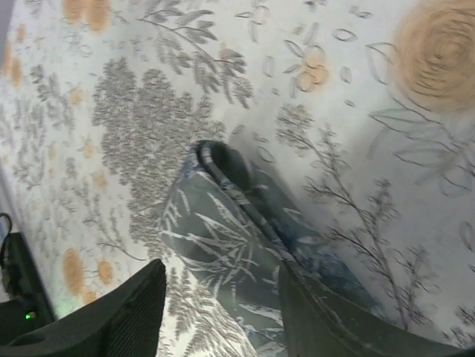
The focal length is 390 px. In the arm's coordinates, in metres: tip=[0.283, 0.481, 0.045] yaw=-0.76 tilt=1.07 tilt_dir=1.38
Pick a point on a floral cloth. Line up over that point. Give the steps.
Floral cloth: pixel (410, 105)
Going straight down, the gripper lands at: (246, 263)
Error right in the image ≈ 0.057 m
Error up in the image ≈ 0.058 m
Image right, in the arm's axes = (cos(yaw), sin(yaw)) = (cos(-0.76), sin(-0.76)) = (0.725, -0.689)
Image up, in the arm's axes = (-sin(yaw), cos(yaw)) = (0.689, 0.725)
Move = error right * image right + error up * image up = 0.057 * (0.725, -0.689) + 0.058 * (0.689, 0.725) = (0.081, 0.003) m
New position = tip + move = (0.283, 0.481) + (0.081, 0.003) = (0.364, 0.484) m
Distance to move = sqrt(0.081^2 + 0.003^2) = 0.081 m
Lined up before moving (within 0.02 m)? 0.081 >= 0.02, so no
